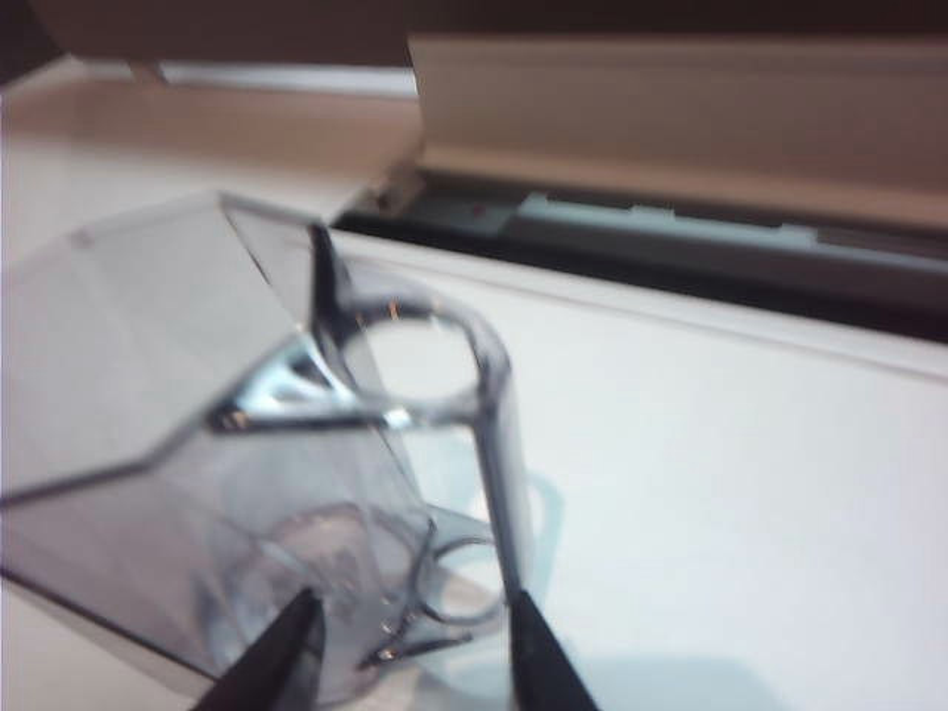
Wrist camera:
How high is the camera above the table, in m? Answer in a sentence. The camera is at 0.160 metres.
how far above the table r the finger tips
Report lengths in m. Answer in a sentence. The drop is 0.071 metres.
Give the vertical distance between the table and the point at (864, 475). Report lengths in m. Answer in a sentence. It's 0.000 metres up.
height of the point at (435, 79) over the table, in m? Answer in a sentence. Its height is 0.034 metres.
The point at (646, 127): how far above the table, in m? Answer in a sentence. Its height is 0.016 metres.
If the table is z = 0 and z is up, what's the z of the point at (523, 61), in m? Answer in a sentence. It's 0.044 metres up.
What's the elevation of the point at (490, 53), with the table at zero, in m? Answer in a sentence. It's 0.047 metres up.
